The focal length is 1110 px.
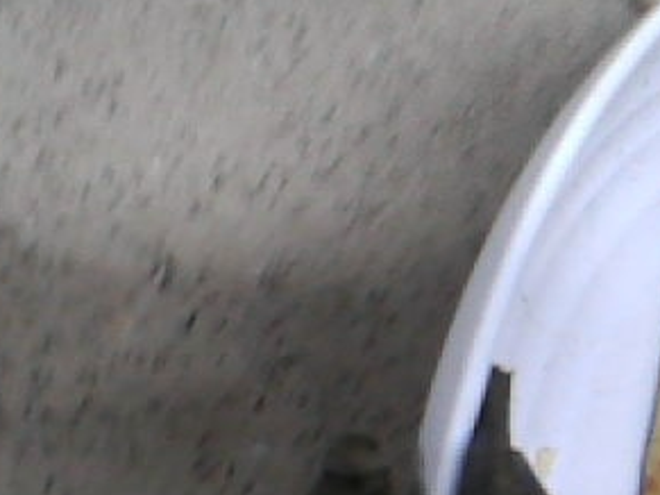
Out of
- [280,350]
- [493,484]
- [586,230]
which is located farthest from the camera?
[280,350]

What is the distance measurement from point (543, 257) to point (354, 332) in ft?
0.152

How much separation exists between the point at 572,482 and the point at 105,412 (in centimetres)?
8.2

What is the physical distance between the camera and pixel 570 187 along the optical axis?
18.0cm

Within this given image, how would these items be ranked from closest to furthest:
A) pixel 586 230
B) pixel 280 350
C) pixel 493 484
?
1. pixel 493 484
2. pixel 586 230
3. pixel 280 350

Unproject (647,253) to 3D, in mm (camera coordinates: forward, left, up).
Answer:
(197, -57, -1)

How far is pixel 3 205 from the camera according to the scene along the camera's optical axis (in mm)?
205

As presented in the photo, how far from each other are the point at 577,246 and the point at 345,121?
0.060m

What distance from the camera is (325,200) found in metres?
0.218

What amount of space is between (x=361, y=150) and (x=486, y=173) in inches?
1.04

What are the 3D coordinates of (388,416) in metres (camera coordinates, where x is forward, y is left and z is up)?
(0.208, -0.011, -0.032)

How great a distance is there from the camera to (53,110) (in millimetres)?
212

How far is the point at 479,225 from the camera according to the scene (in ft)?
0.733

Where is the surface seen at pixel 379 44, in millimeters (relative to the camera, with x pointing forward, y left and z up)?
(231, -10, 42)

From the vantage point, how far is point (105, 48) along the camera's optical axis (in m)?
0.218

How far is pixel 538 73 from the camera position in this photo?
0.777 feet

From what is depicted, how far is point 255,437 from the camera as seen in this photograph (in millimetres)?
203

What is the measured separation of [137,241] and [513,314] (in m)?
0.073

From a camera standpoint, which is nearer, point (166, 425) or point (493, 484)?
point (493, 484)

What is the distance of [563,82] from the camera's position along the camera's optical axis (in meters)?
0.237

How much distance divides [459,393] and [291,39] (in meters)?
0.123

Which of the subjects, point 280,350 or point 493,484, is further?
point 280,350
